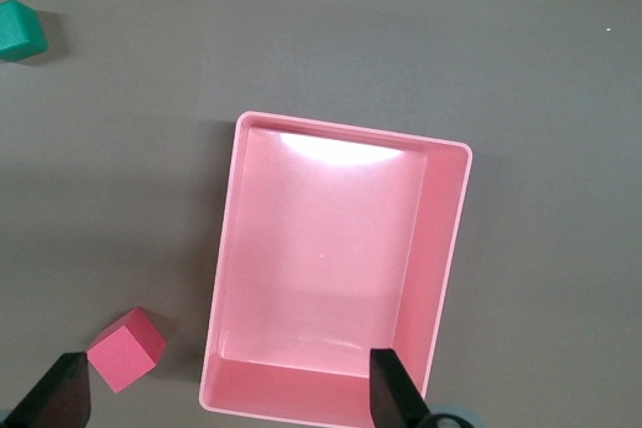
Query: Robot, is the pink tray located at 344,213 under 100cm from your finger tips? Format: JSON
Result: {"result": true}
